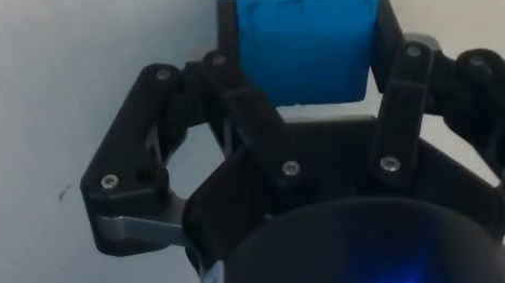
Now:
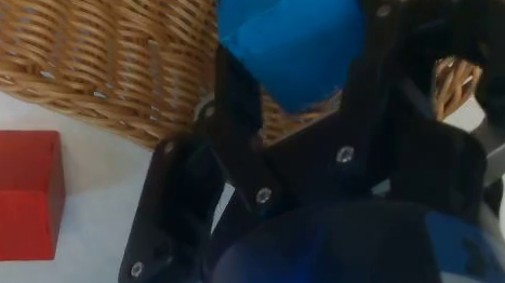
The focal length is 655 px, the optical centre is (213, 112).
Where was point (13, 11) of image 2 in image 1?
out of view
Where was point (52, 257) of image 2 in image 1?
out of view
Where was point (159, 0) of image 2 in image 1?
out of view
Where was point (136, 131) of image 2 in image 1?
out of view
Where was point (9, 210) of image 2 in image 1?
out of view
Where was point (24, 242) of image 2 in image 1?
out of view
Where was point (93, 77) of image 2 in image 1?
out of view
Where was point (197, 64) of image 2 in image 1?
out of view
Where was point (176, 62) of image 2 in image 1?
out of view
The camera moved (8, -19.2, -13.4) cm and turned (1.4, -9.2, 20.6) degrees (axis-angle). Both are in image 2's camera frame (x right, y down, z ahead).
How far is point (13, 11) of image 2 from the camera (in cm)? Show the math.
Same point in image 1: out of view, so can't triangulate
Estimated depth ≈ 28.3 cm
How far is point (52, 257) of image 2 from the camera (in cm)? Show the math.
Same point in image 1: out of view, so can't triangulate
Estimated depth ≈ 34.8 cm
